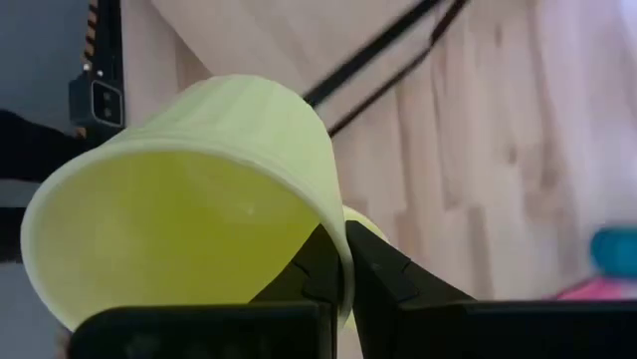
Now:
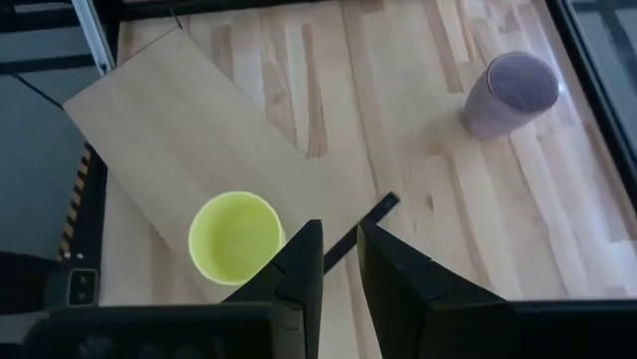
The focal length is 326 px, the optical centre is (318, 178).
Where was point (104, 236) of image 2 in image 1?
[124, 59]
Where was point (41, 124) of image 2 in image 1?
out of view
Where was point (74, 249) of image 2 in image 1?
[95, 67]
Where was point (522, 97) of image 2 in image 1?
out of view
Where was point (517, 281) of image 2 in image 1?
[587, 128]
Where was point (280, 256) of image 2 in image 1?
on the gripper
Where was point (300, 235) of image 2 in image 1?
on the gripper
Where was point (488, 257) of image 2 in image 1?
[558, 100]
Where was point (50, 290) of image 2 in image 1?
[73, 100]
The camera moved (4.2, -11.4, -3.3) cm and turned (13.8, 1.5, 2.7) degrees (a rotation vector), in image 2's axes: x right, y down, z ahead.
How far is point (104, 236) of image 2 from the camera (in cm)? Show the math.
Same point in image 1: (124, 59)
Lens distortion: small
Without the rotation = (124, 59) rotated by (-13.8, -1.5, -2.7) degrees = (119, 150)
Parallax in y = 150 - 236 = -86 px
Pixels from centre = 150 - 178 = -28 px
Depth = (focal length * move down - pixels from centre * move ahead) / parallax = (326 * (-11.4) - (-28) * (-3.3)) / (-86) = (-3716.4 - 92.4) / (-86) = -3808.8 / (-86) = 44.3 cm
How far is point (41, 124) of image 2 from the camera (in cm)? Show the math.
Same point in image 1: out of view, so can't triangulate
Estimated depth: about 47.6 cm
